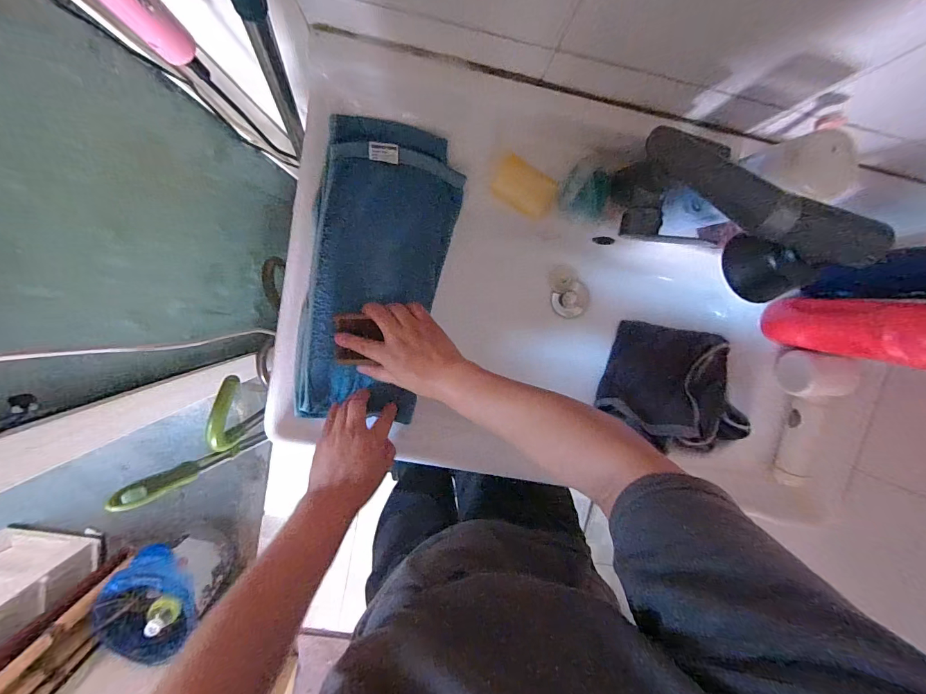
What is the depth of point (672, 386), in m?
0.58
